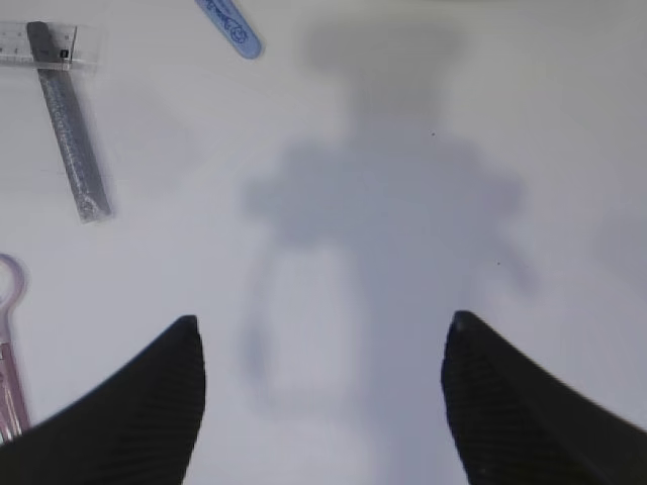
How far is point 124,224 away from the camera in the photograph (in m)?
0.309

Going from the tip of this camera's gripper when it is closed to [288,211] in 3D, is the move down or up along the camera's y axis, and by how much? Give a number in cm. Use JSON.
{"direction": "up", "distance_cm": 3.3}

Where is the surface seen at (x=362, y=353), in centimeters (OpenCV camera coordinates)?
(2.2, 7.7, 29.7)

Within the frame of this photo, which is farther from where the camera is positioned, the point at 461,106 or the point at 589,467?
the point at 461,106

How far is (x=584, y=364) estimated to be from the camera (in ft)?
0.961

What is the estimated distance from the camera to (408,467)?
0.955ft

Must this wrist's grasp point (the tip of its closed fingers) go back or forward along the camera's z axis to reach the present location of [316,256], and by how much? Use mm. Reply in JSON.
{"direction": "forward", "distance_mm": 182}

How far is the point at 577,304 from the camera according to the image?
29.6 cm

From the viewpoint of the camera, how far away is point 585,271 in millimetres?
298

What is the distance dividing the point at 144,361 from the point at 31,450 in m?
0.027

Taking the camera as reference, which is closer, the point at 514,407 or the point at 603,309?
the point at 514,407

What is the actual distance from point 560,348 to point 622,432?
0.808ft

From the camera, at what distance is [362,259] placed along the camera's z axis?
0.302 m

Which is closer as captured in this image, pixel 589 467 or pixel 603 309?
pixel 589 467

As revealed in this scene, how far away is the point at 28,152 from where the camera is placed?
31.5 cm

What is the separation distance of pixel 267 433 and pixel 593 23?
12.62 inches

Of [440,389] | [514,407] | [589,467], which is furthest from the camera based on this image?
[440,389]

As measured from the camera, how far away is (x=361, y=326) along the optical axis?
299mm

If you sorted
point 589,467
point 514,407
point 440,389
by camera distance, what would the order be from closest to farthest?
point 589,467 < point 514,407 < point 440,389

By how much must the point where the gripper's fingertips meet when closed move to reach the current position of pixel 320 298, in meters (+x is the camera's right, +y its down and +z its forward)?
(-0.002, 0.020, 0.180)

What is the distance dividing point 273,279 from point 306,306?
0.086 ft

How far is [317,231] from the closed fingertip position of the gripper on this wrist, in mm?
185

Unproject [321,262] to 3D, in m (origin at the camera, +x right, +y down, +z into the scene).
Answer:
(-0.002, 0.023, 0.303)

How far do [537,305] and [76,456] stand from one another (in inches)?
11.07

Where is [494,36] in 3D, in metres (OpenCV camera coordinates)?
(0.106, -0.117, 0.313)

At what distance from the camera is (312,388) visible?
0.973 feet

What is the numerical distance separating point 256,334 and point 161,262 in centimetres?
7.4
